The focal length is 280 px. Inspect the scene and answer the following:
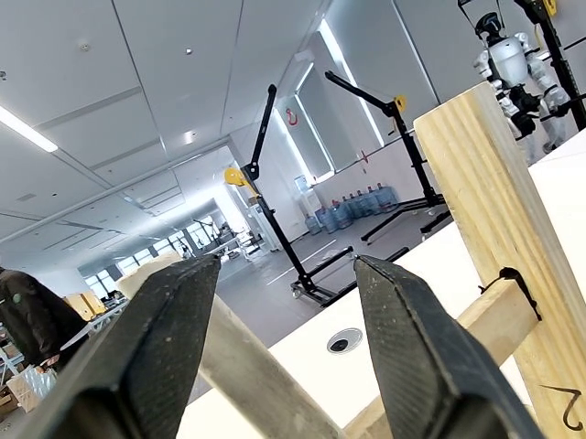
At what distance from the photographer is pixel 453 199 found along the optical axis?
13.6 centimetres

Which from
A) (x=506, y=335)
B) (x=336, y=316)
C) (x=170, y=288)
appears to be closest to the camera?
(x=170, y=288)

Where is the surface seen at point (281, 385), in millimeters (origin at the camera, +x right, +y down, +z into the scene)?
(-5, 56, 107)

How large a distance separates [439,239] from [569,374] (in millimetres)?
475

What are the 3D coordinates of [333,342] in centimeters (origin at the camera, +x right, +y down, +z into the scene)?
(6.0, 15.6, 41.8)

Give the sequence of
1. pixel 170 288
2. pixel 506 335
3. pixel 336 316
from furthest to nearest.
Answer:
pixel 336 316
pixel 506 335
pixel 170 288

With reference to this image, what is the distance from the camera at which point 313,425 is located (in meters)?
0.107

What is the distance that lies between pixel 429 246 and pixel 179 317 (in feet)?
1.882

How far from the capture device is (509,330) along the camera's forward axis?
11.5 centimetres

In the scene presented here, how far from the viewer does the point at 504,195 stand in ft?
0.402

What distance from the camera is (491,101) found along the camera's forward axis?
0.123m

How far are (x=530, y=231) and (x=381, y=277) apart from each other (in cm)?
9.2

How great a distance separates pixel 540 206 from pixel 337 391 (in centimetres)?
28.2

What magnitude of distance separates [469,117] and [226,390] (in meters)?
0.149

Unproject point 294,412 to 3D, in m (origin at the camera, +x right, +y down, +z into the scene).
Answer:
(0.000, 0.066, 0.106)

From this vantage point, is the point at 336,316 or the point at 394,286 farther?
the point at 336,316

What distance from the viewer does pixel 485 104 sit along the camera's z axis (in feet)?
0.399

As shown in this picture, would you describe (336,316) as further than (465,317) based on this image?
Yes

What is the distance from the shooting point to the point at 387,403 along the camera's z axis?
7.5cm

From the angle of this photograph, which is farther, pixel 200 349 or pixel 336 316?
pixel 336 316

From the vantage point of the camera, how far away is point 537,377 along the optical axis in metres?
0.137

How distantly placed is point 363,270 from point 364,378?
28.2 cm

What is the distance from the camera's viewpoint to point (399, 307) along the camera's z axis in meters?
0.066
